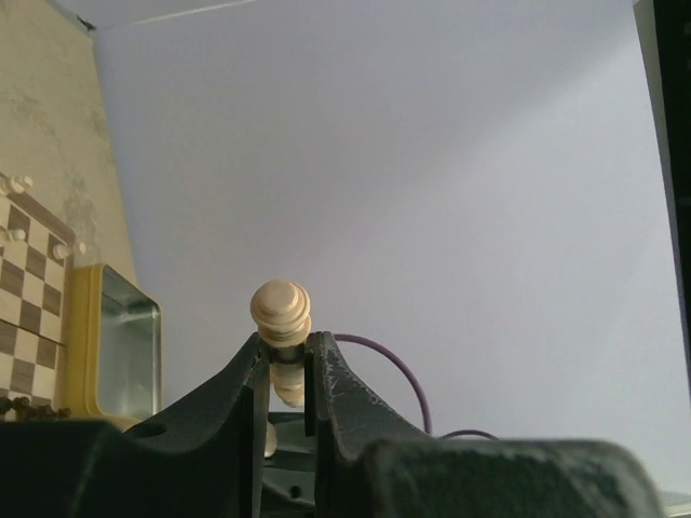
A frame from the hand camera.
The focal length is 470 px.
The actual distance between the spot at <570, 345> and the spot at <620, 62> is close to 49.5 cm.
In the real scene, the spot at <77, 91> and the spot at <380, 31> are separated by 49.8 cm, point to point.
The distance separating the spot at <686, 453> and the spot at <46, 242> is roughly 107.1 cm.
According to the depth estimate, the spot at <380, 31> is 80.1 cm from the camera.
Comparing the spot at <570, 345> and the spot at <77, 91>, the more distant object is the spot at <570, 345>.
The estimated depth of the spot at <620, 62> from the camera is 81.3 cm.
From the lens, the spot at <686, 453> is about 85.5 cm away.
